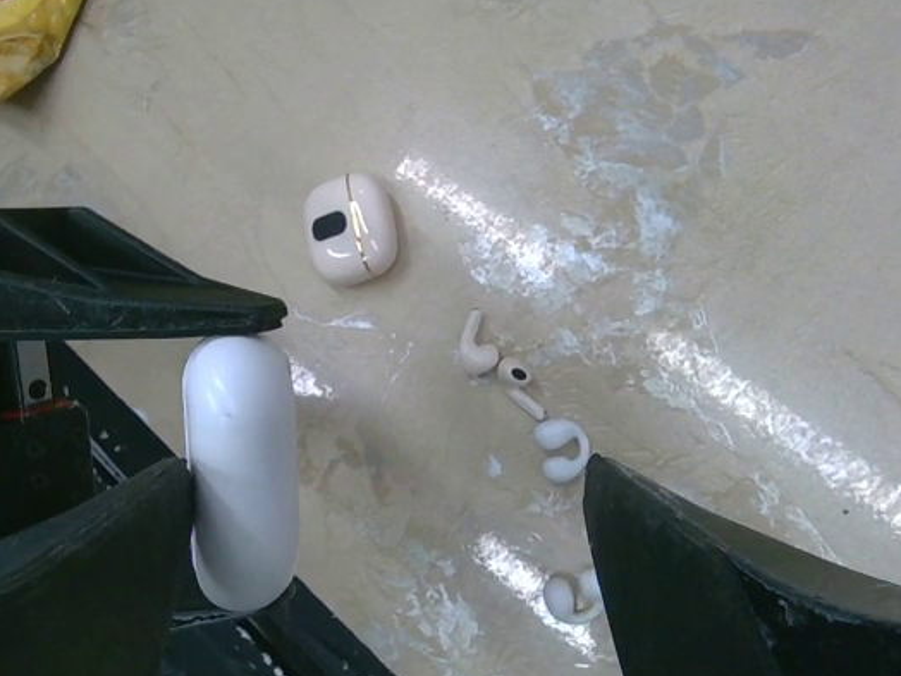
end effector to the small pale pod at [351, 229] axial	0.183 metres
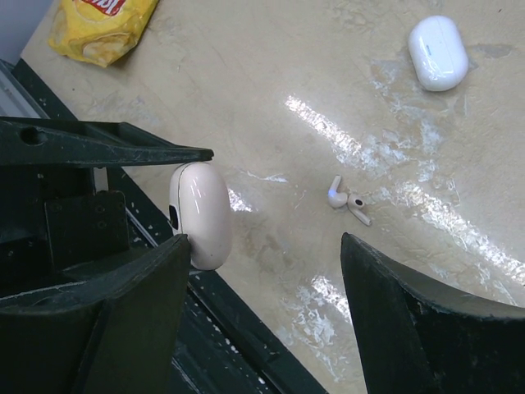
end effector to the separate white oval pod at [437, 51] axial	0.191 metres
